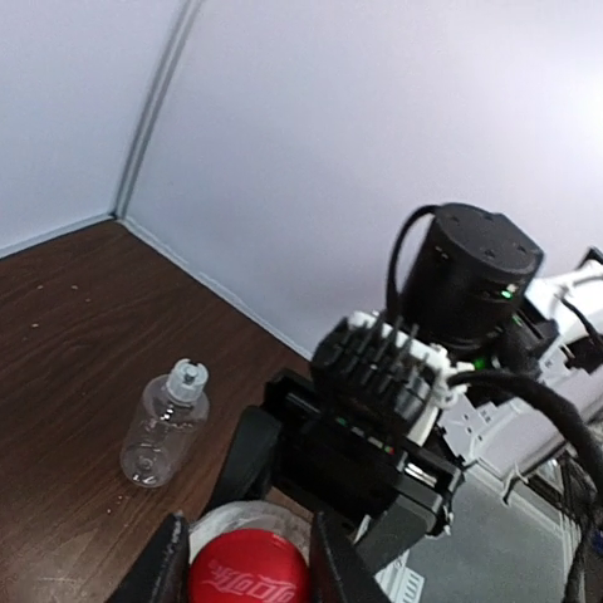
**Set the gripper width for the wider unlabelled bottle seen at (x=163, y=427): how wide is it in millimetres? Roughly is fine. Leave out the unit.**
64

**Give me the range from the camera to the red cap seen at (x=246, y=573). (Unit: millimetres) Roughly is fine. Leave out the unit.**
81

